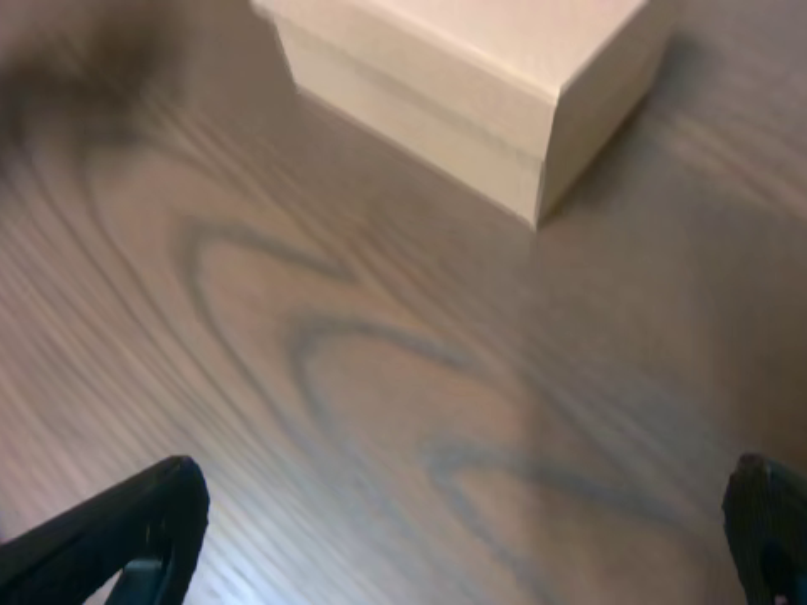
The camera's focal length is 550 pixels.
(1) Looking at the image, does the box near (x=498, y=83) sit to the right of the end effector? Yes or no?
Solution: yes
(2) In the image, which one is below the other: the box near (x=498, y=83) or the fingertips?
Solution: the fingertips
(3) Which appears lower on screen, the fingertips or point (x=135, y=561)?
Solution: point (x=135, y=561)
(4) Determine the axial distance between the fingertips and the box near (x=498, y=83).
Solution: 17.3 centimetres
